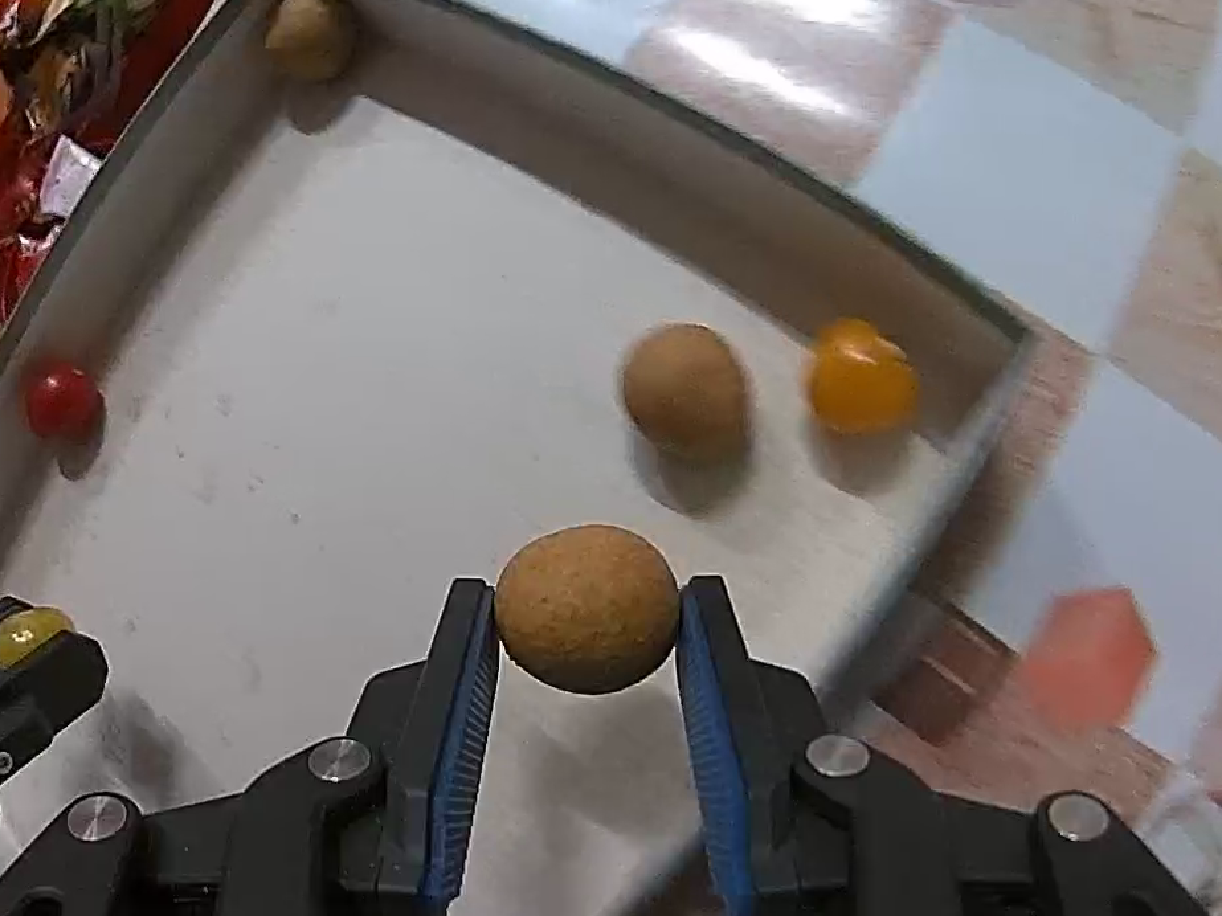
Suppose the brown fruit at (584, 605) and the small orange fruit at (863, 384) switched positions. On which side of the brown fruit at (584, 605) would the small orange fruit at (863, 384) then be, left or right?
left
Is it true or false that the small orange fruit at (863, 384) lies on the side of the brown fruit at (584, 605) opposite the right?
false
